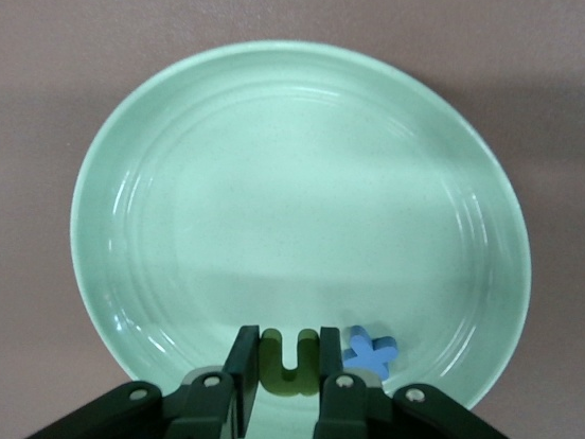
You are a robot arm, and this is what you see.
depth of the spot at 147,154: 19.0 centimeters
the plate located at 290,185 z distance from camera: 18.6 centimeters
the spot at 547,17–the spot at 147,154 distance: 17.4 centimeters
